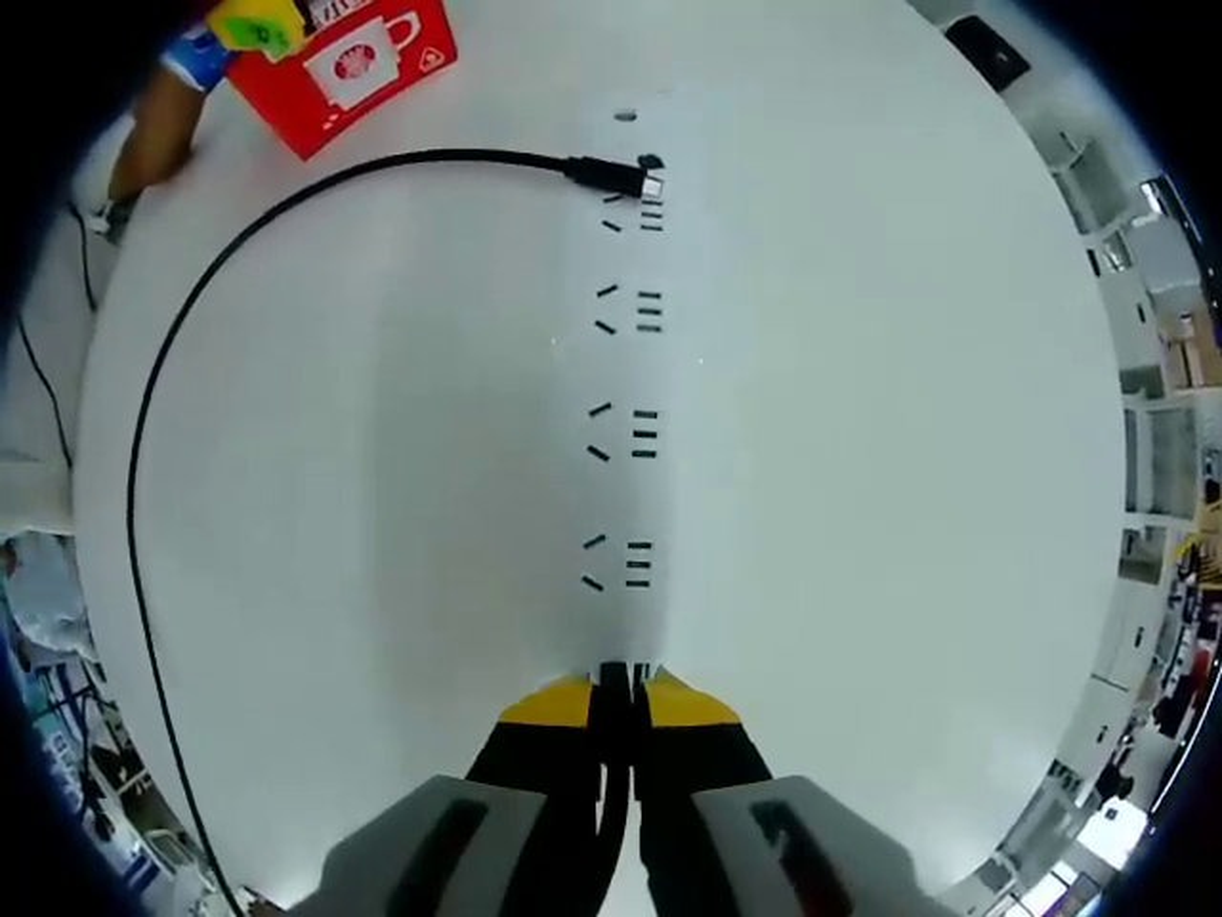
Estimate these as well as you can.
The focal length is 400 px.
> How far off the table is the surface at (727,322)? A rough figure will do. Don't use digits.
zero centimetres
